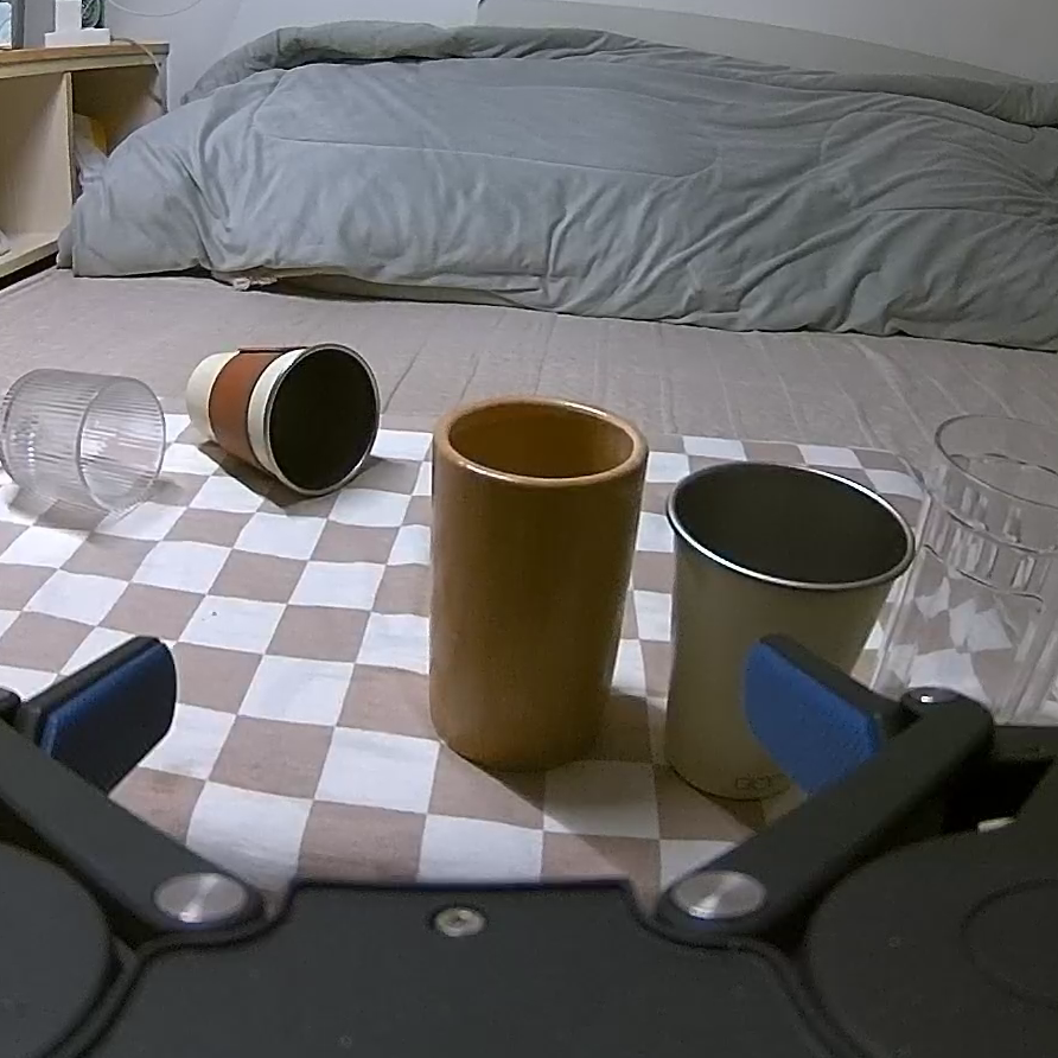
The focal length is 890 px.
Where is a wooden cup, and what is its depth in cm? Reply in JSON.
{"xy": [537, 482], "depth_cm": 25.8}
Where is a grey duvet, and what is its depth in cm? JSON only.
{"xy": [577, 171], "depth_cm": 111.9}
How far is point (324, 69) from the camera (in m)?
1.260
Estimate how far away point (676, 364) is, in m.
0.943
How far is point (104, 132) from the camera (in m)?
1.466
